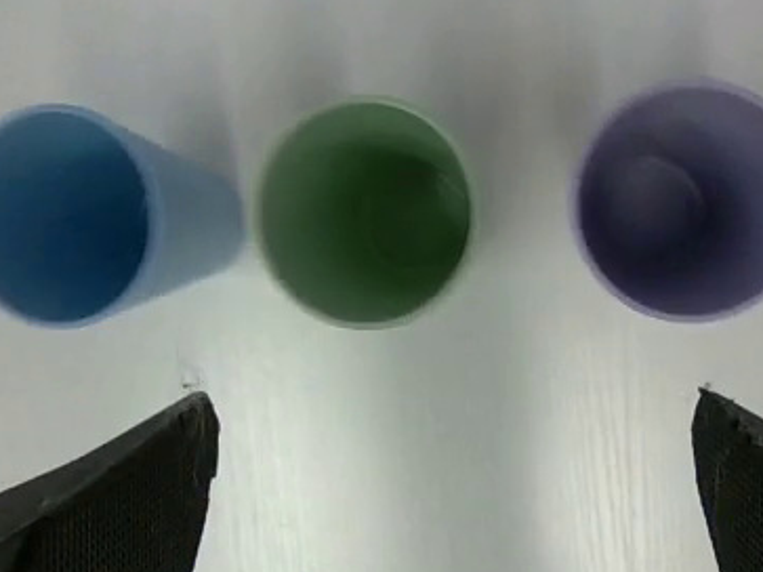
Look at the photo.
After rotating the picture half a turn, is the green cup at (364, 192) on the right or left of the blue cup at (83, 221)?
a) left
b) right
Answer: a) left
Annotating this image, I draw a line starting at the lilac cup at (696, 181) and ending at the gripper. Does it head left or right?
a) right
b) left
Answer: b) left
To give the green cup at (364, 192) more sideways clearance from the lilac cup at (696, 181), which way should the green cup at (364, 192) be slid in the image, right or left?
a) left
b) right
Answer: a) left
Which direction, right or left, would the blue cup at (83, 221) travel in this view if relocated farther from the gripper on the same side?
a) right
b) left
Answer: b) left
